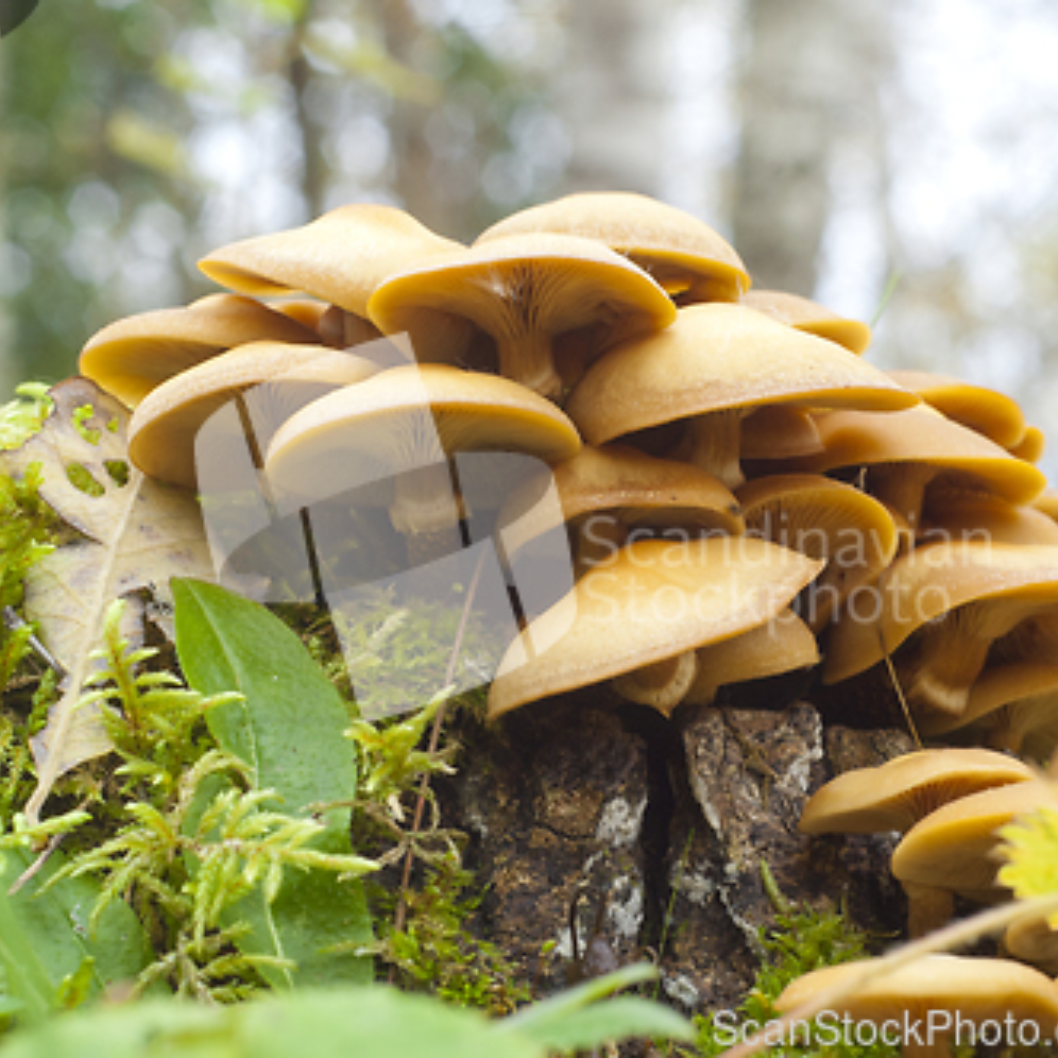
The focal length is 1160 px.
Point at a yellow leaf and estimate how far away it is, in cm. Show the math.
Location: (97, 556)
Opposite edges: (33, 820), (109, 396)
Size in the image = √((109 − 33)² + (820 − 396)²) = 431 px
True size ≈ 5.9 cm
Depth = focal length × true size ÷ size in the image = 1160 × 5.9 ÷ 431 = 15.9 cm
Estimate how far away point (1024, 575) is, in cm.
15.0
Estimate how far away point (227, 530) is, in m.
0.164
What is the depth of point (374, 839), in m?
0.142
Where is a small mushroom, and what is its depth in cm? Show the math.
Location: (721, 384)
Opposite edges: (568, 399), (909, 393)
Size in the image = √((909 − 568)² + (399 − 393)²) = 341 px
True size ≈ 4.4 cm
Depth = focal length × true size ÷ size in the image = 1160 × 4.4 ÷ 341 = 15.0 cm
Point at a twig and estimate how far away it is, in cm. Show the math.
Location: (434, 744)
Opposite edges: (390, 973), (479, 552)
Size in the image = √((479 − 390)² + (973 − 552)²) = 430 px
True size ≈ 5.2 cm
Depth = focal length × true size ÷ size in the image = 1160 × 5.2 ÷ 430 = 14.0 cm
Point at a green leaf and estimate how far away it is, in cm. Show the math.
Location: (285, 766)
Opposite edges: (234, 594), (336, 983)
Size in the image = √((336 − 234)² + (983 − 594)²) = 402 px
True size ≈ 4.9 cm
Depth = focal length × true size ÷ size in the image = 1160 × 4.9 ÷ 402 = 14.1 cm
